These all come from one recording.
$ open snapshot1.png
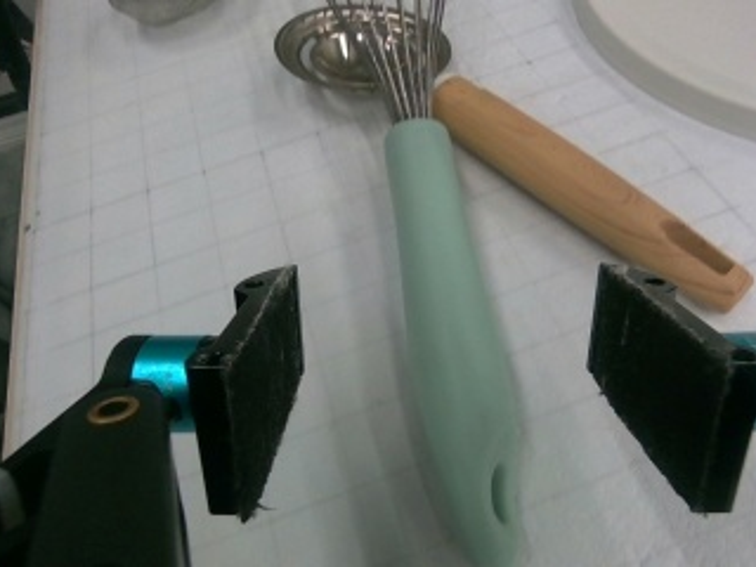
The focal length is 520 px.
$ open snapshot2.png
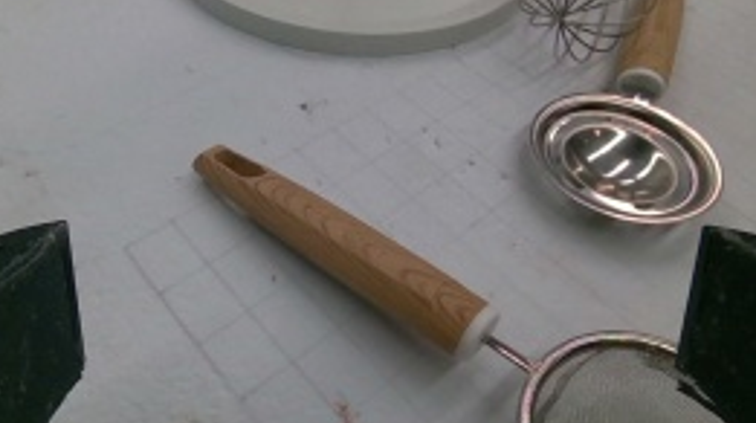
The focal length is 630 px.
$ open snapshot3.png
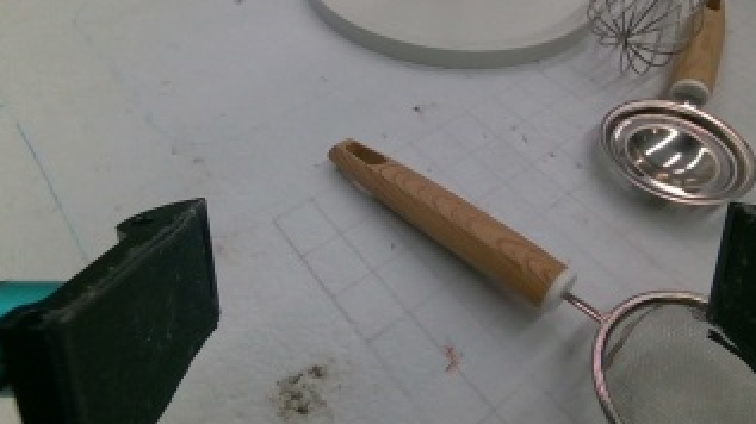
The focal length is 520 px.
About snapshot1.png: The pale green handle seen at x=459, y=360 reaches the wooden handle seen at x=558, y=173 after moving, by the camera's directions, 3.5 centimeters to the right, 5.4 centimeters up and 3.2 centimeters forward.
